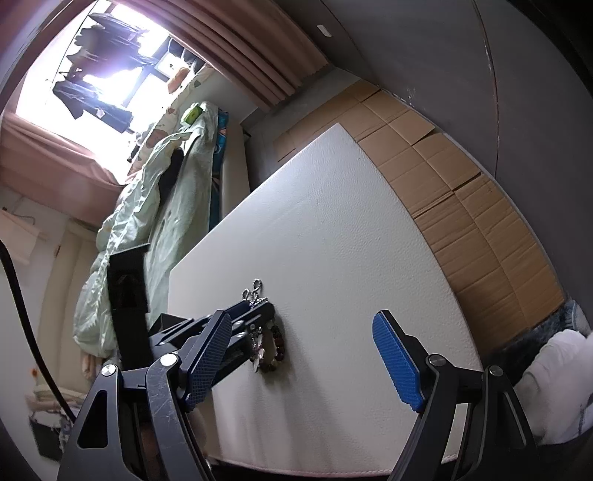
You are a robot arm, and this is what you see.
> How far is the surface at (390, 244) from me, looking through this camera (centimeters)? Roughly is fine. Answer in JSON.
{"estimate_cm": 17}
> What depth would a depth sensor at the camera report for the surface at (320, 268) (centimeters)? Roughly is fine. Answer in JSON.
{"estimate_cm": 21}
> Seen from the camera, which is farther off, the surface at (138, 328) or the surface at (214, 152)? Answer in JSON.
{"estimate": "surface at (214, 152)"}
> Could you estimate how far the surface at (449, 235) is from the camera (centimeters)? Roughly is fine. Answer in JSON.
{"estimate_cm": 52}
> Camera distance of the surface at (426, 379) (centimeters)? Roughly is fine. Answer in JSON.
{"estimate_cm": 7}
> Please verify whether the lens is less than 50 cm from the surface at (278, 122). Answer in JSON.
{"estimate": false}
